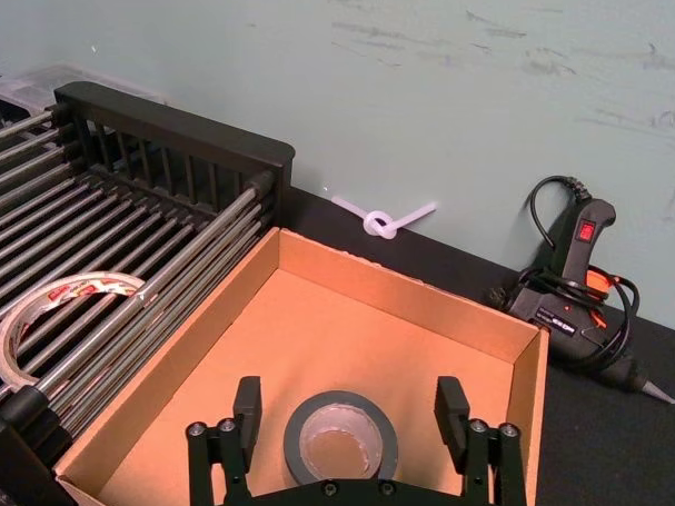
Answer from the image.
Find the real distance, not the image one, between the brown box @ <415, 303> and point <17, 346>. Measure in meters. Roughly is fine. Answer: 0.25m
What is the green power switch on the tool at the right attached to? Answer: The switch is red, on a black glue gun.
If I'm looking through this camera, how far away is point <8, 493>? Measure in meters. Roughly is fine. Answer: 0.17m
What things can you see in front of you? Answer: I see a cardboard box, two rolls of tape, a rack with metal bars, a glue gun with a coiled cord, and a knotted pale strip.
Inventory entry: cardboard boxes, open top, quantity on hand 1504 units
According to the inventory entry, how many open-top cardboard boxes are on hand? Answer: The entry lists 1504 units on hand.
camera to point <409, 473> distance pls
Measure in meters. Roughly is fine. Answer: 0.24m
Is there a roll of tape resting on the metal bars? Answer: Yes, a roll of tape is lying on the metal bars at the left.
